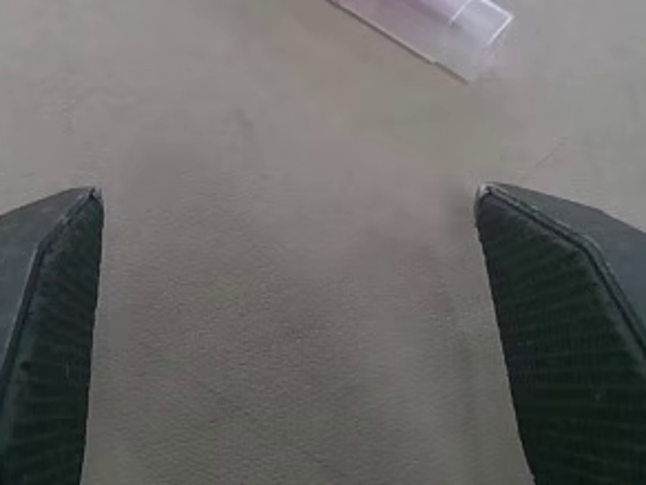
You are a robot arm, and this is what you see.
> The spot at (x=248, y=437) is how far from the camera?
About 9.9 cm
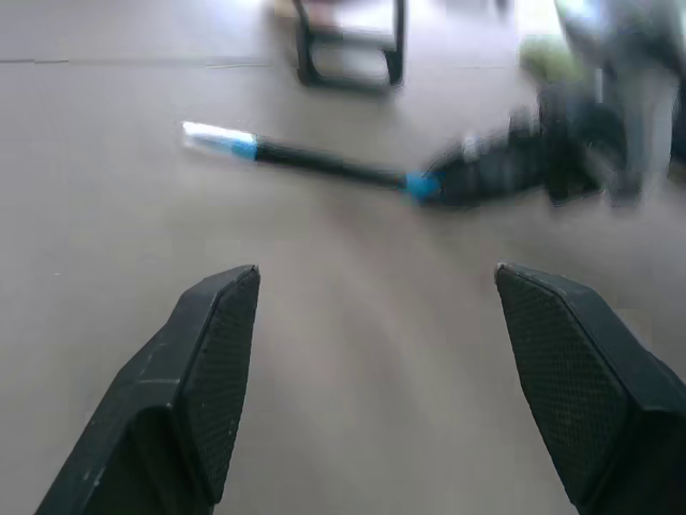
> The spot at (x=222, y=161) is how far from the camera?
About 21.7 cm
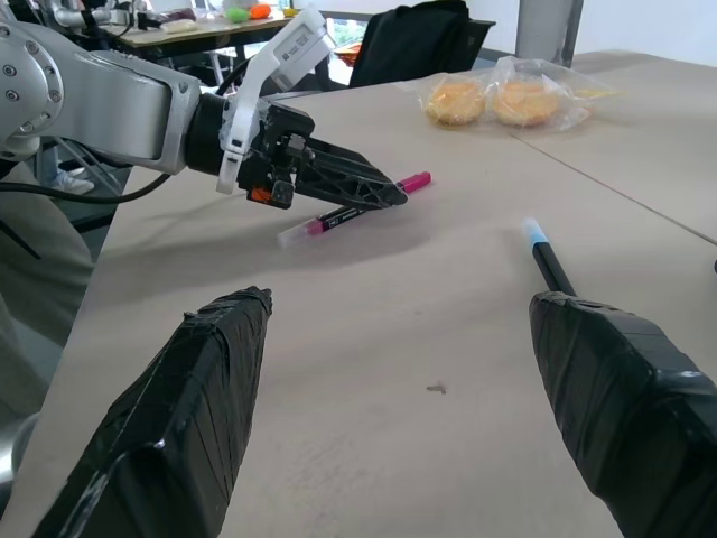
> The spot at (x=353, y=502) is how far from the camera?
About 15.9 cm
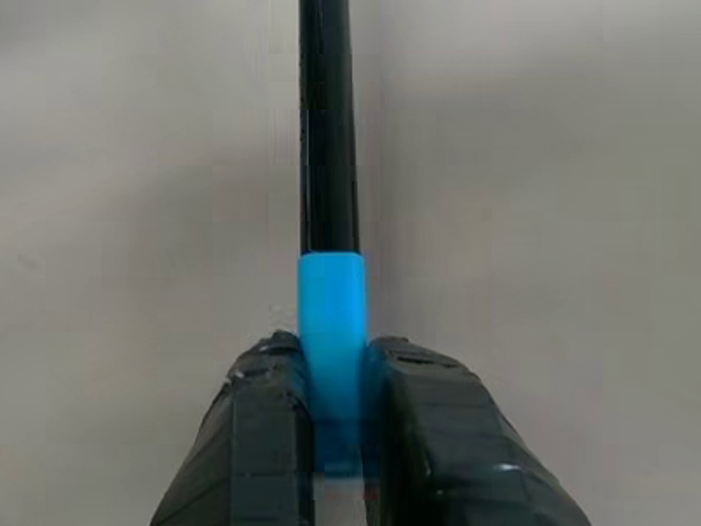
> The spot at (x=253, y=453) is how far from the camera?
About 6.5 cm
